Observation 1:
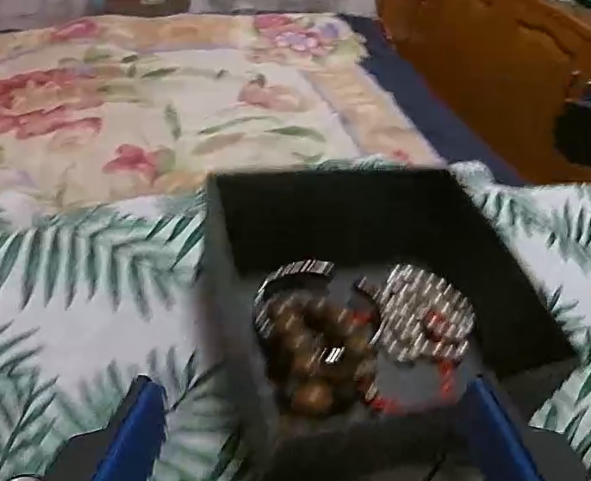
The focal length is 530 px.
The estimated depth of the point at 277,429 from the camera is 149 mm.
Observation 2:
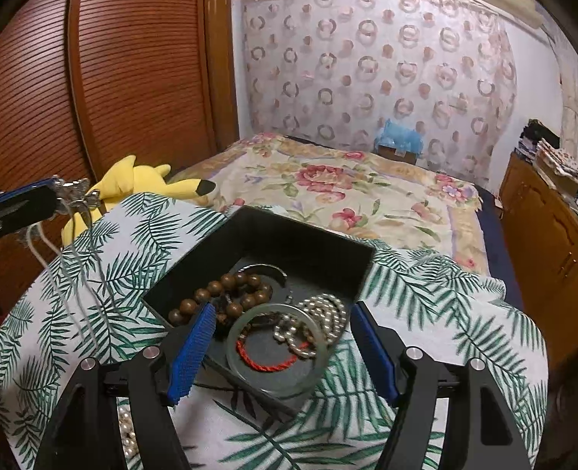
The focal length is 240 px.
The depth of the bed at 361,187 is 951 mm.
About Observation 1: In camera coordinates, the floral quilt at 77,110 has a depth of 900 mm.
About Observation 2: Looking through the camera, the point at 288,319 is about 181 mm away.
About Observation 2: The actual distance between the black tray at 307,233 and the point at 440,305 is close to 150 mm.
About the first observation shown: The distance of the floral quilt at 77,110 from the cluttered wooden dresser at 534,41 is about 1269 mm.
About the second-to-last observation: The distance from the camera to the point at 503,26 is 1506 mm.
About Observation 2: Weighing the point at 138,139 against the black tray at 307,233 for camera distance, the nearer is the black tray at 307,233.
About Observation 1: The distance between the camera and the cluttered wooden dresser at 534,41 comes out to 1395 mm.
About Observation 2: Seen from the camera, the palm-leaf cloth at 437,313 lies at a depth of 182 mm.
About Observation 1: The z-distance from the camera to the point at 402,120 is 1053 mm.
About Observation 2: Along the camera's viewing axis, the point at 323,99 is 1713 mm out.
